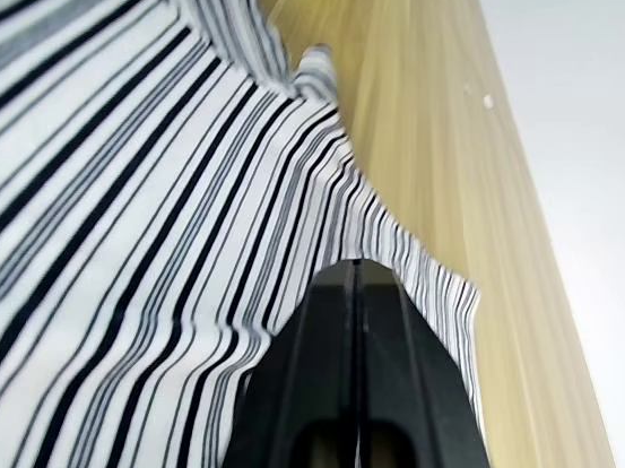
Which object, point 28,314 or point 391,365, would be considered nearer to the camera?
point 391,365

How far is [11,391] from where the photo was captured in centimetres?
9.8

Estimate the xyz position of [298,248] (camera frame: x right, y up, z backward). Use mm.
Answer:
(-7, -7, -173)

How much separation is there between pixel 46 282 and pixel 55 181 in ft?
0.114

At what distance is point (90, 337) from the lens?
0.115 metres

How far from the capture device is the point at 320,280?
7.7 cm

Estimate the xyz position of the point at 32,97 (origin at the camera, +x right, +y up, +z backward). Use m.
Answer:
(-0.097, 0.047, -0.123)

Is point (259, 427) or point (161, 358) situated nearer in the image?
point (259, 427)

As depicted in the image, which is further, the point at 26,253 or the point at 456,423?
the point at 26,253

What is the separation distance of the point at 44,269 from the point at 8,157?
0.126 ft

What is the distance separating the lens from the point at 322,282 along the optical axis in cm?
7.6

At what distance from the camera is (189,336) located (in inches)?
5.00

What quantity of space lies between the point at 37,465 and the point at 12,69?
125 mm

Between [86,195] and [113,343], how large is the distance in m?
0.053

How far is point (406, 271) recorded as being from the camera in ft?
0.886

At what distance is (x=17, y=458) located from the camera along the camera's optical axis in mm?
94

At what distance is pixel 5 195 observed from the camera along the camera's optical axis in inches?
4.42

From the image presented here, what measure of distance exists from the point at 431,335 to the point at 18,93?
151 mm

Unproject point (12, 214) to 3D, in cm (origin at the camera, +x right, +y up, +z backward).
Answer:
(-9.5, 0.6, -11.2)

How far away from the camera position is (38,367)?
0.105m
